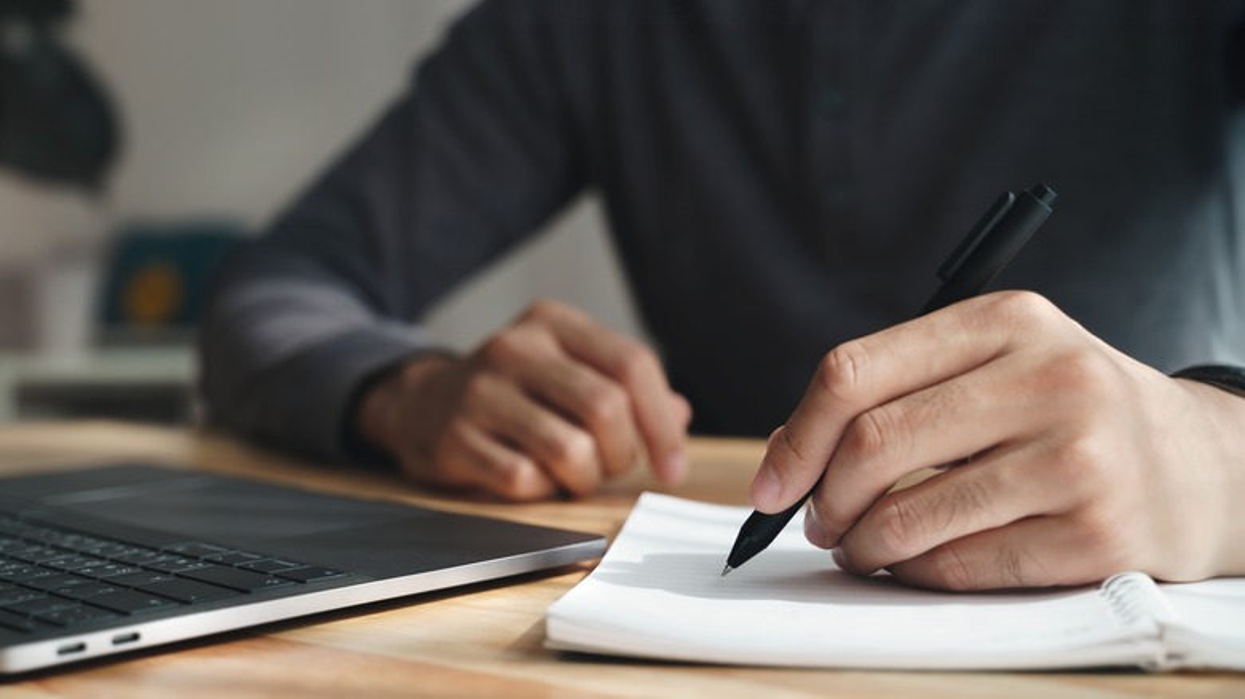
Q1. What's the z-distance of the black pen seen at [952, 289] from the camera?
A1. about 59.8 centimeters

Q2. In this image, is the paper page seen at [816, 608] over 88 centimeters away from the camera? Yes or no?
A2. no

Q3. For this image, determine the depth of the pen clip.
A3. about 59.5 centimeters

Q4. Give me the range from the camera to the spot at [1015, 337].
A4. about 57.5 centimeters

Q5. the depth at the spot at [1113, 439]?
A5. about 56.9 centimeters

